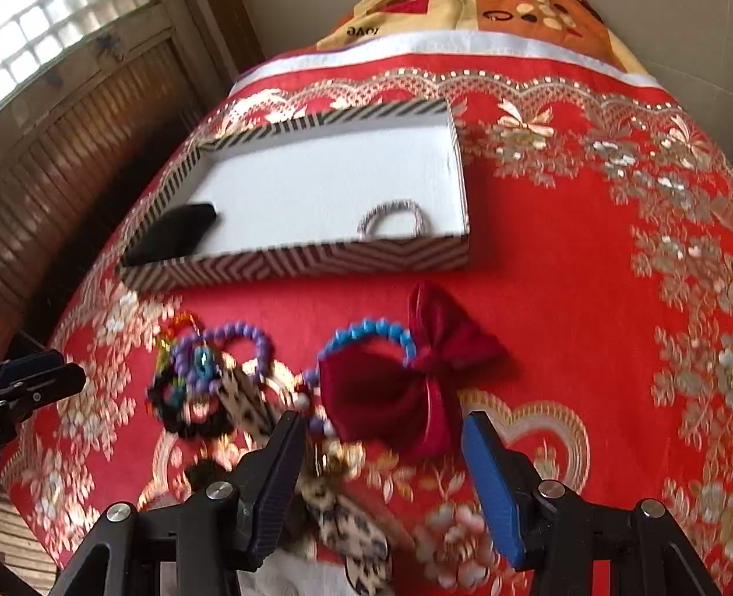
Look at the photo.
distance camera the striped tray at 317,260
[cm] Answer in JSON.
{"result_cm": 25.2}
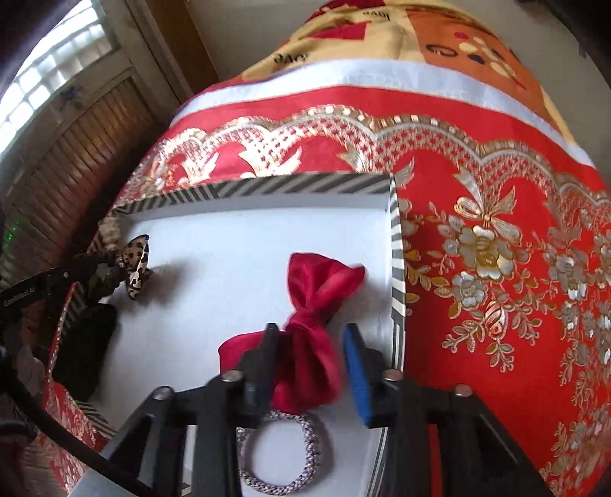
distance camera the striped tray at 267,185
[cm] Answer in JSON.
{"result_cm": 17.4}
